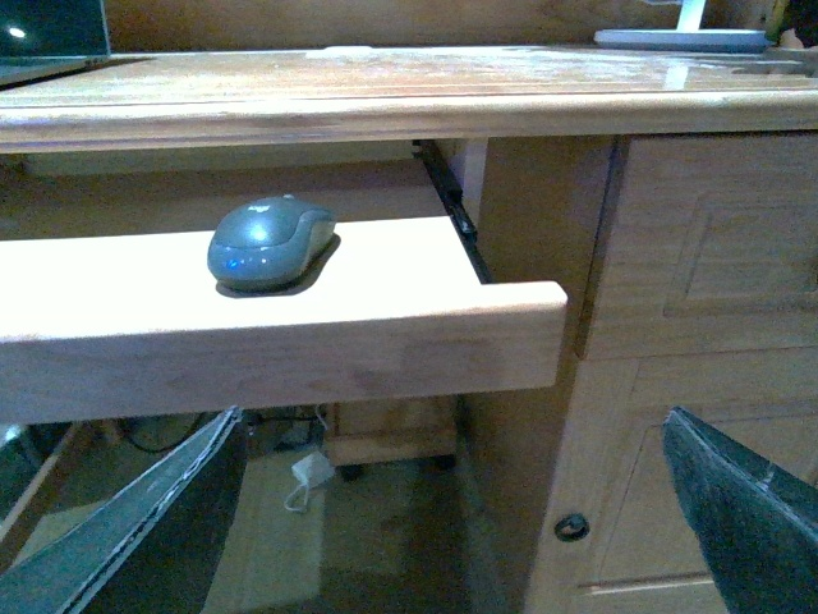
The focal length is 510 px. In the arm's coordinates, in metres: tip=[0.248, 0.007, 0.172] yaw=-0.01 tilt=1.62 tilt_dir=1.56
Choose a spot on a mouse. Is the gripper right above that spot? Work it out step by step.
Mouse: at (270, 242)
Going straight down, the gripper lands at: (447, 612)
Error right in the image ~ -0.078 m
Error up in the image ~ 0.156 m
Image right, in the arm's axes = (cos(yaw), sin(yaw)) = (cos(-0.01), sin(-0.01)) = (1.000, -0.010)
Image up, in the arm's axes = (-sin(yaw), cos(yaw)) = (0.010, 1.000)
Move = error right * image right + error up * image up = -0.078 * (1.000, -0.010) + 0.156 * (0.010, 1.000) = (-0.076, 0.157) m
Target = tip + move = (0.248, 0.007) + (-0.076, 0.157) = (0.172, 0.164) m
Length of the move = sqrt((-0.076)**2 + 0.157**2) = 0.174 m
Lined up (within 0.02 m)? 0.174 >= 0.02, so no
